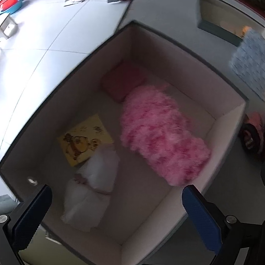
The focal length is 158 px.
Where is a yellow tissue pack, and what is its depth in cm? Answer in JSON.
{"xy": [84, 142], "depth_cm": 22.9}
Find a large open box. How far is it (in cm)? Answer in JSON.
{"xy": [227, 111], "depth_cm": 20.5}
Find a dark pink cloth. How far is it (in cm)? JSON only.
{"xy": [122, 80], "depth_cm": 24.7}
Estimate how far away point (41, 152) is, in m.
0.23
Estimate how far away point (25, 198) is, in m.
0.16
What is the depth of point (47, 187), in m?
0.10
